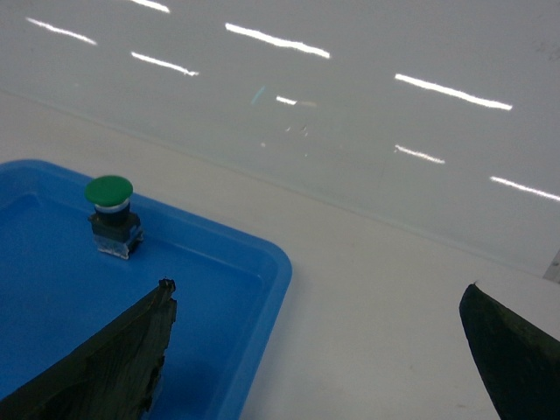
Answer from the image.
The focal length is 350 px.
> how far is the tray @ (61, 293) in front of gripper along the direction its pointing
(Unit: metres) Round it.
0.15 metres.
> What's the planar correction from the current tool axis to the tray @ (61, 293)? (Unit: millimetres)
Left 207 millimetres, then down 137 millimetres.
